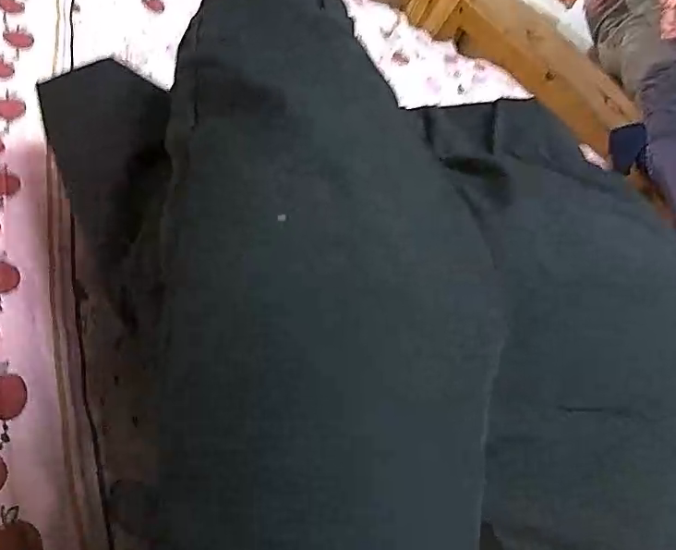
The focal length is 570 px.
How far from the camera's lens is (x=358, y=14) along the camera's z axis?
52.0 cm

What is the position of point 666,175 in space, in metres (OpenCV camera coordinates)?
(0.417, -0.135, 0.636)

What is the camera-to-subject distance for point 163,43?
0.338 meters

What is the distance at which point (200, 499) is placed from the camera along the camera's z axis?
0.235ft

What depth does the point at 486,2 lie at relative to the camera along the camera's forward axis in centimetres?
103.5

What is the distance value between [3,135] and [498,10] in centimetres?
102.7

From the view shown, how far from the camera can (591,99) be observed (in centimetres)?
83.1

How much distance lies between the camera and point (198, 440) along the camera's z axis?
7.7 cm

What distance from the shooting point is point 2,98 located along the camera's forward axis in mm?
225

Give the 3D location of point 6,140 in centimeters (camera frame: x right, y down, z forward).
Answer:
(-14.3, -6.1, 21.4)

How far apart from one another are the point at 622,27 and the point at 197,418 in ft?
2.942

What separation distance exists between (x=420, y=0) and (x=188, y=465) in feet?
3.828

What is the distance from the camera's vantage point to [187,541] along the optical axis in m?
0.068

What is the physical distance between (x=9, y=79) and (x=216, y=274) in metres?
0.220

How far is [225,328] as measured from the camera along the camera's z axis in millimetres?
88

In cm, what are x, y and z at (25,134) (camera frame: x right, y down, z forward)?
(-13.8, -6.5, 22.1)
